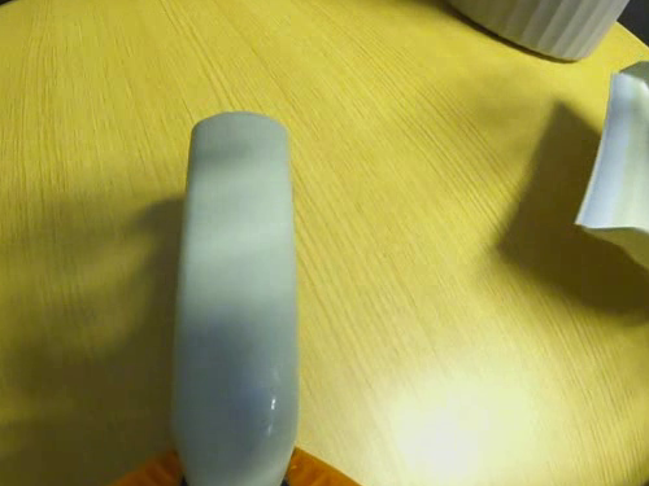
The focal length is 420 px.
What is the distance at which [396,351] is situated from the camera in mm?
173

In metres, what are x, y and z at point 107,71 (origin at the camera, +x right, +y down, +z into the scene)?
(-0.132, -0.129, 0.220)

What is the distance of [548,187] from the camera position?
0.755 feet

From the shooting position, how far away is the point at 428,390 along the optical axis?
0.168 m

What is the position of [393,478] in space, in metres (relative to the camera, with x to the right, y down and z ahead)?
(0.037, 0.115, 0.155)

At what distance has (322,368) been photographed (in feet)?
0.539

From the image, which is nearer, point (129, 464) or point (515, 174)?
point (129, 464)

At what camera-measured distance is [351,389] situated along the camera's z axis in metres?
0.163

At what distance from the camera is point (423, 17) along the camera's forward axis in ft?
0.954

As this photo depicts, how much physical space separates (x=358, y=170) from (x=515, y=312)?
4.49 inches

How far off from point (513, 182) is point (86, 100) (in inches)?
10.22

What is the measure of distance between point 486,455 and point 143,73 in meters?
0.304

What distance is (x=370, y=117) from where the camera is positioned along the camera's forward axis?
0.228 metres

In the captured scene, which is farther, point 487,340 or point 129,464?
point 487,340

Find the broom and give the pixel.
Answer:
[235, 306]

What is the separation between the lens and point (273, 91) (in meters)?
0.226

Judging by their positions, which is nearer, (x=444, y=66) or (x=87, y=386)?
(x=87, y=386)

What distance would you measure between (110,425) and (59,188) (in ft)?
0.452
